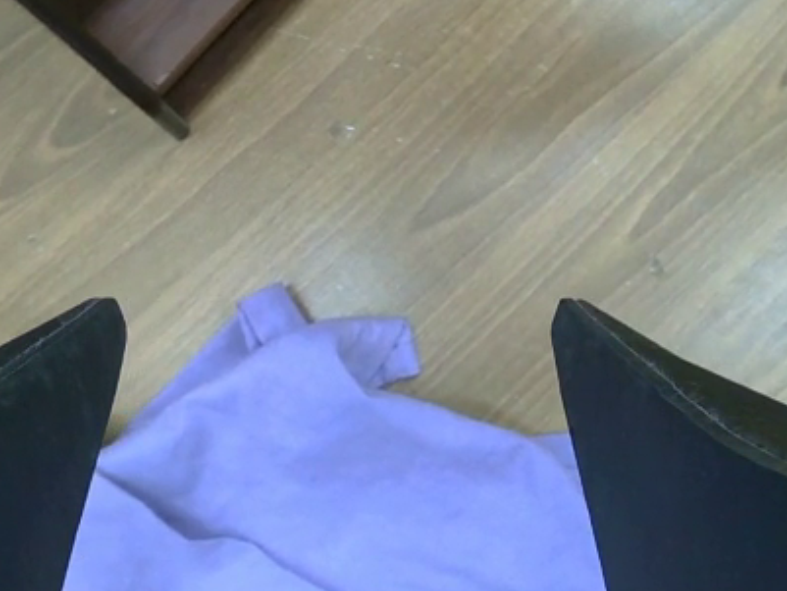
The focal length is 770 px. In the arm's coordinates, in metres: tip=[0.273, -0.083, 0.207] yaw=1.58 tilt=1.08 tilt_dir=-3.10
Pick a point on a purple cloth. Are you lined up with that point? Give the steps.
Purple cloth: at (295, 519)
Spot straight below the gripper: (385, 352)
Offset right in the image ≈ -0.038 m
Offset up in the image ≈ -0.067 m
Image right, in the arm's axes = (cos(yaw), sin(yaw)) = (cos(1.58), sin(1.58)) = (-0.009, 1.000)
Image up, in the arm's axes = (-sin(yaw), cos(yaw)) = (-1.000, -0.009)
Move = offset right × image right + offset up × image up = -0.038 × (-0.009, 1.000) + (-0.067) × (-1.000, -0.009) = (0.067, -0.037) m
Goal = tip + move = (0.273, -0.083) + (0.067, -0.037) = (0.340, -0.120) m
Distance to move = √(0.067² + (-0.037)²) = 0.077 m
Lined up (within 0.02 m)? 0.077 ≥ 0.02, so no
